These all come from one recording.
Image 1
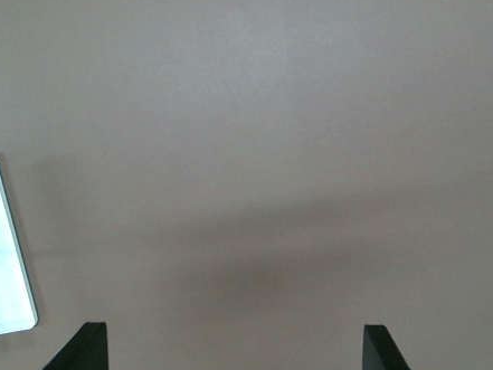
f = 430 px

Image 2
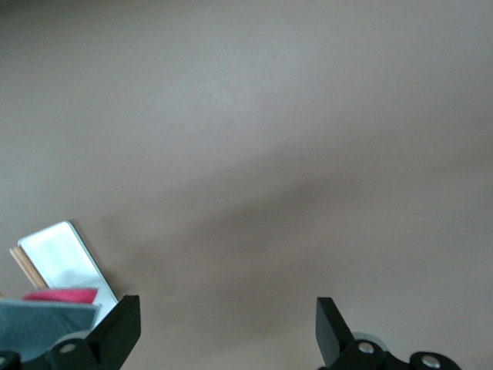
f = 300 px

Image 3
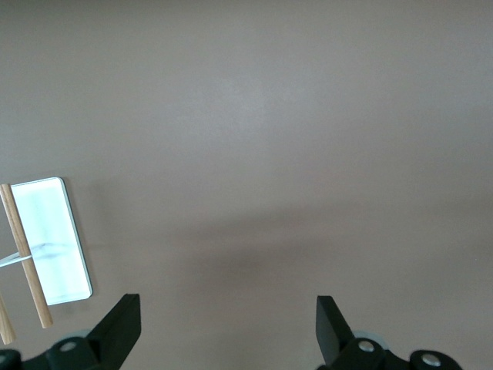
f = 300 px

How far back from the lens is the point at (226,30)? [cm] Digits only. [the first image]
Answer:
52.4
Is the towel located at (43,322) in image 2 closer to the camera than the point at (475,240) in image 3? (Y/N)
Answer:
Y
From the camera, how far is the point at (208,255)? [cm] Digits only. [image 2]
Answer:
56.2
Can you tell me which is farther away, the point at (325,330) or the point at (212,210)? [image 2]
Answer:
point at (212,210)
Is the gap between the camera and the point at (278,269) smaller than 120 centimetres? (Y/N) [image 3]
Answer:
Y
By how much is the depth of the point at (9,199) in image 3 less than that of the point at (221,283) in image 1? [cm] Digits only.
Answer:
12.3
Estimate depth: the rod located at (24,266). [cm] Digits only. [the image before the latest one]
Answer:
44.8
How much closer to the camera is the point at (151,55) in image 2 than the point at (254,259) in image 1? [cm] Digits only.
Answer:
9.7
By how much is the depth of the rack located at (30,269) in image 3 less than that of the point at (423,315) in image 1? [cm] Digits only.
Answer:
10.7
